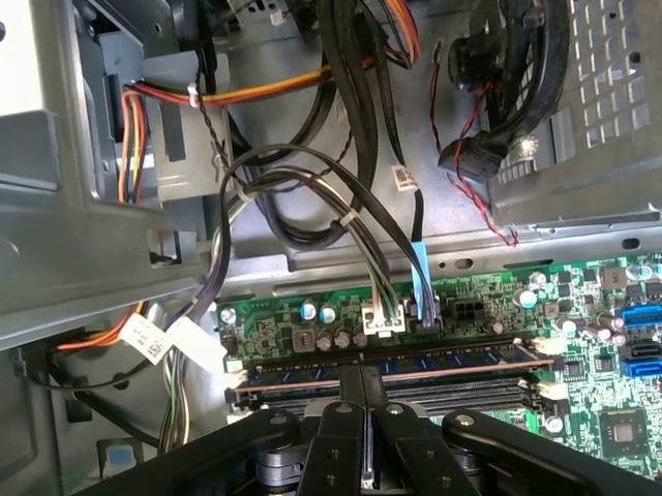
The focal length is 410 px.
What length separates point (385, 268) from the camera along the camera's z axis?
0.16 meters

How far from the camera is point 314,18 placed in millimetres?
211

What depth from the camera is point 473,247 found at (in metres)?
0.21

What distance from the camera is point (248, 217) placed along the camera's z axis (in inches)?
8.88

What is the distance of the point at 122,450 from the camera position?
23.0cm

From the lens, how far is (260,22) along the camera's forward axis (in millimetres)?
218

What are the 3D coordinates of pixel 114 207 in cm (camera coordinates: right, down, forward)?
(-7.4, -1.5, 13.8)

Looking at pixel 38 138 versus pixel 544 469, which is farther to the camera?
pixel 38 138

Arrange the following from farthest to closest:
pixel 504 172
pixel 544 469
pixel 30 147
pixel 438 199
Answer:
pixel 438 199 → pixel 504 172 → pixel 30 147 → pixel 544 469

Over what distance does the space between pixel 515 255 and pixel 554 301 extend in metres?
0.03

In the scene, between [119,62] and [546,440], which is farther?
[119,62]

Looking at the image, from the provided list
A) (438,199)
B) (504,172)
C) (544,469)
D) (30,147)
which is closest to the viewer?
(544,469)

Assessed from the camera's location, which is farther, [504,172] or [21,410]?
[21,410]

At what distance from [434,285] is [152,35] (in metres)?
0.17

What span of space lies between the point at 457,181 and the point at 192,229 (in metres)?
0.14

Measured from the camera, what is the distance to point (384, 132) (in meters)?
0.22

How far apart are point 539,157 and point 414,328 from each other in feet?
0.29

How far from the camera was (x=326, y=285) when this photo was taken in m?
0.22

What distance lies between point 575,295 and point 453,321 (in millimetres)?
62

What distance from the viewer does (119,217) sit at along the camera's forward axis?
14.1cm

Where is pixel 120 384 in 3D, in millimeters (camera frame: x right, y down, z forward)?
(-119, 75, 229)

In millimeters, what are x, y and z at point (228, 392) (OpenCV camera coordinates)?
(-50, 68, 197)

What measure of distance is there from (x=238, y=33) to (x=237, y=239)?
11.2 centimetres
